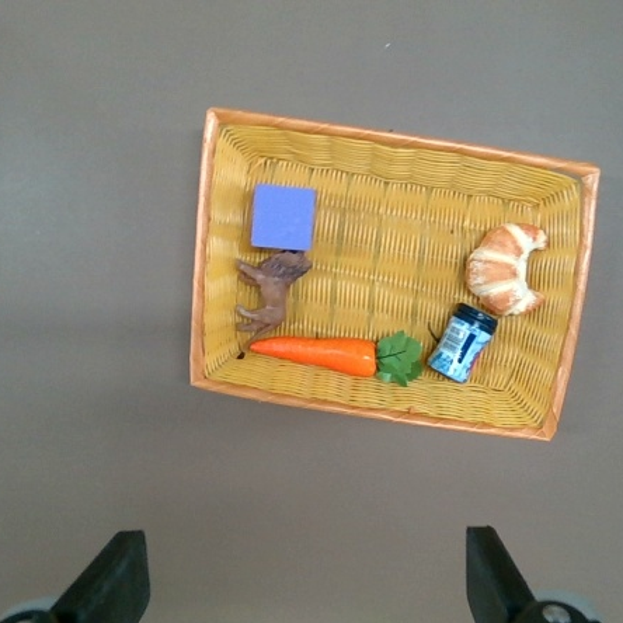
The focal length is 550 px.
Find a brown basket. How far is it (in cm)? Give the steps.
Position in the image: (407, 204)
Endpoints: (197, 249), (581, 303)
Span in the image = sqrt((581 - 197)^2 + (303 - 249)^2) = 388 px
Actual span ≈ 39.0 cm
Depth = focal length * actual span / span in the image = 550 * 39.0 / 388 = 55.3 cm
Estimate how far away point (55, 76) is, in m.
0.586
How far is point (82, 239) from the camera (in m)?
0.611
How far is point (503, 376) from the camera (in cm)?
62.0
